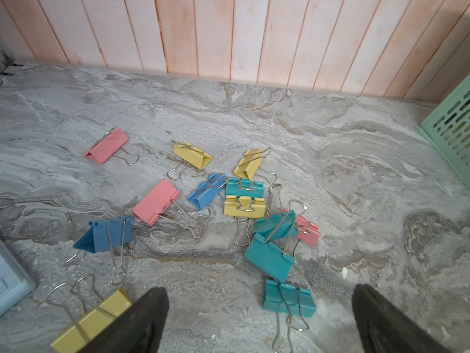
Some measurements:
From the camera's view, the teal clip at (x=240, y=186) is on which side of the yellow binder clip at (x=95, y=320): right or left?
right

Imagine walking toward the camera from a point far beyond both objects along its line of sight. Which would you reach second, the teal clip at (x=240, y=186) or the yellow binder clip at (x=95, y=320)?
the yellow binder clip

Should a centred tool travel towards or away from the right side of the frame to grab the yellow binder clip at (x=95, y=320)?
away from

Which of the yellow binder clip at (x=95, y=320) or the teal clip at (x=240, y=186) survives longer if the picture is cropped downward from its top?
the yellow binder clip

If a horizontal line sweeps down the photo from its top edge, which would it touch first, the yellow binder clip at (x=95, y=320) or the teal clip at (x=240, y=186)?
the teal clip

